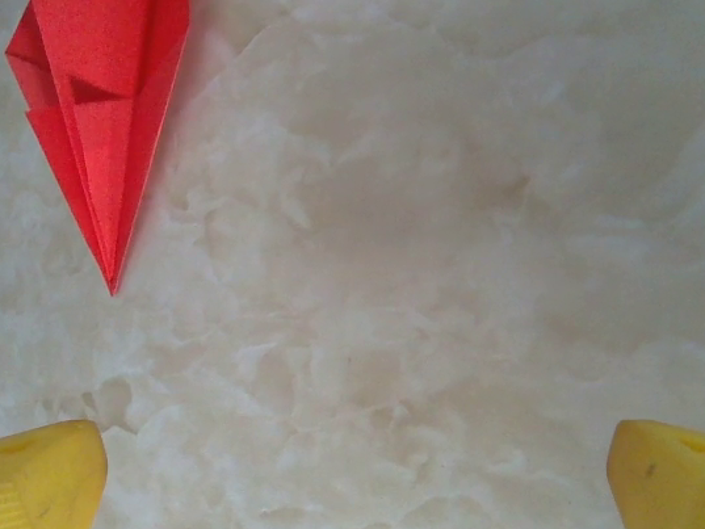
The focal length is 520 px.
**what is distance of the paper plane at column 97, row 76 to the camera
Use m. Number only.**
0.246

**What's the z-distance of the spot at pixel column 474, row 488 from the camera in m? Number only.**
0.169

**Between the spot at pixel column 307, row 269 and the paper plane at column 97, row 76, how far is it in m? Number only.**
0.145

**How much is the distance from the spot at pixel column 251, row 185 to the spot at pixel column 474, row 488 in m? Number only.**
0.147

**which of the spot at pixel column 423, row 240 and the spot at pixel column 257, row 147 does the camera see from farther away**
spot at pixel column 257, row 147

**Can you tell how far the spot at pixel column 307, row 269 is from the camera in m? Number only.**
0.207

